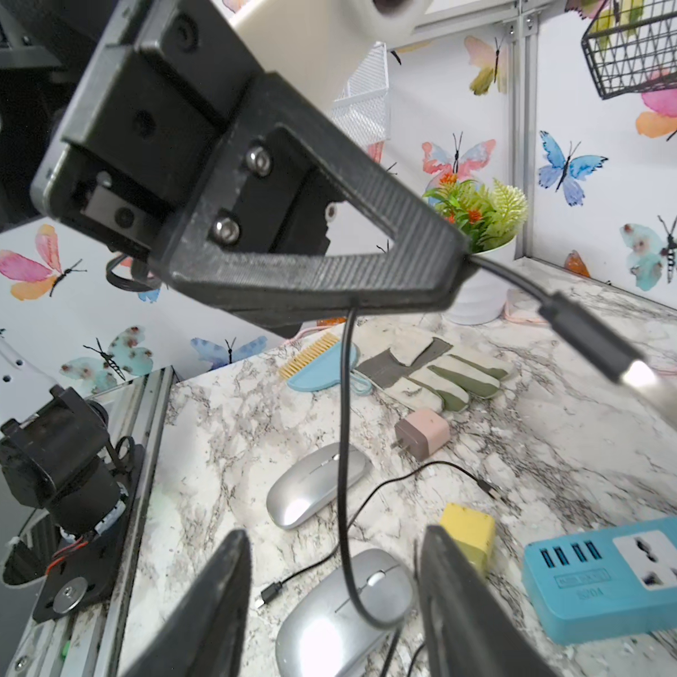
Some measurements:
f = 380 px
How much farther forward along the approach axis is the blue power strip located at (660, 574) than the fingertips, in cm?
9
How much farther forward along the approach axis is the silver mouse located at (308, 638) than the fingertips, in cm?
9
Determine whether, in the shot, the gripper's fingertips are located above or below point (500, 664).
above
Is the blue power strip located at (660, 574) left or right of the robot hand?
right
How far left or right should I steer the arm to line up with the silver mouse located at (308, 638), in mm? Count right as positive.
-13
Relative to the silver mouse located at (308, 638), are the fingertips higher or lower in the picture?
higher
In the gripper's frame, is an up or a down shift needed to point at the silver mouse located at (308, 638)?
down
